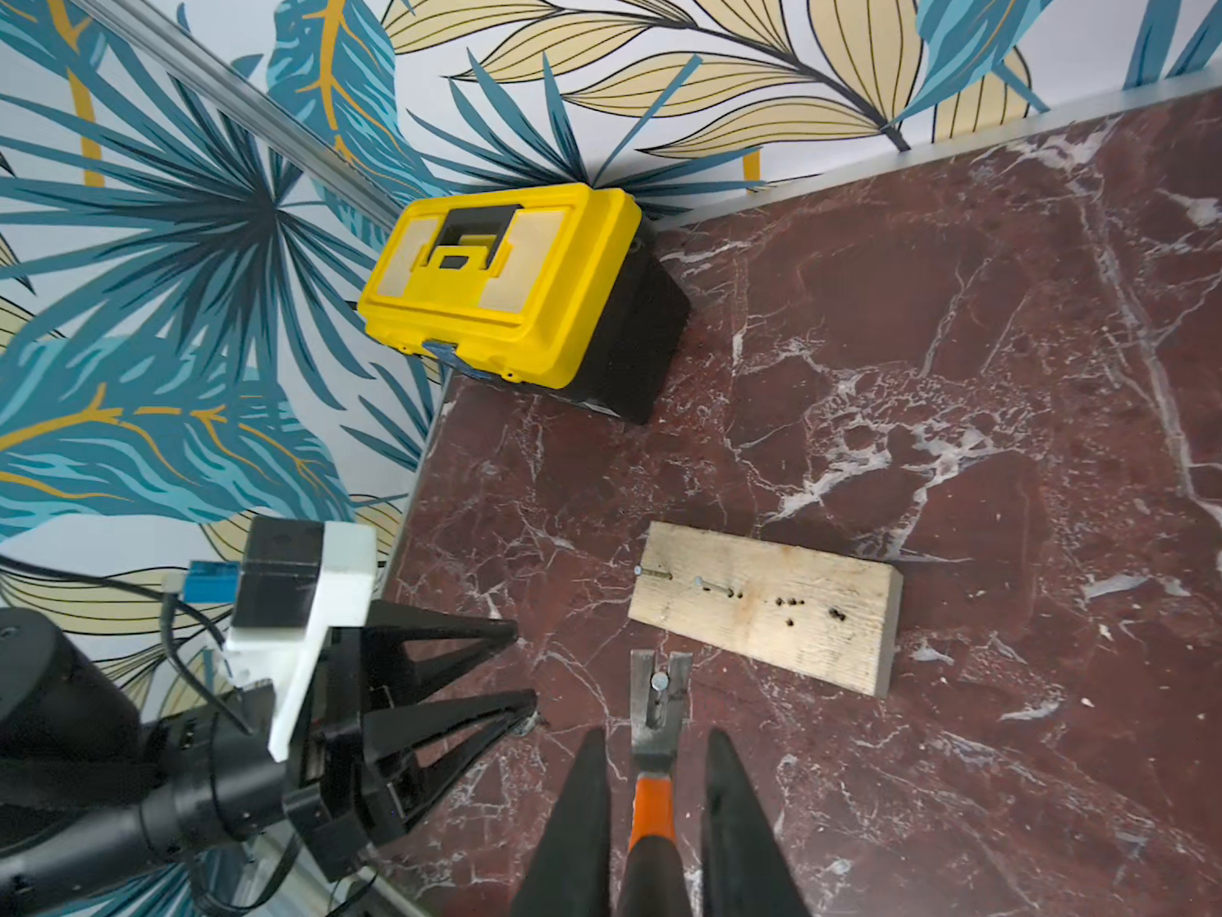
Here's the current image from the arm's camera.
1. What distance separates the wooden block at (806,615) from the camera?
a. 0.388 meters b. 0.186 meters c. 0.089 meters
a
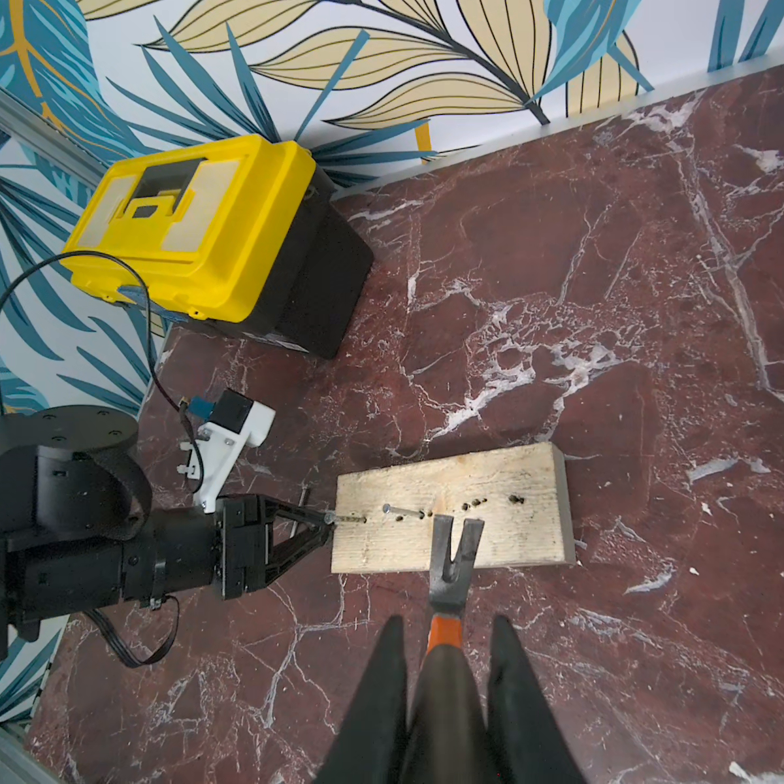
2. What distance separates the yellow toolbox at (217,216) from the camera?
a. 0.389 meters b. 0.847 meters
a
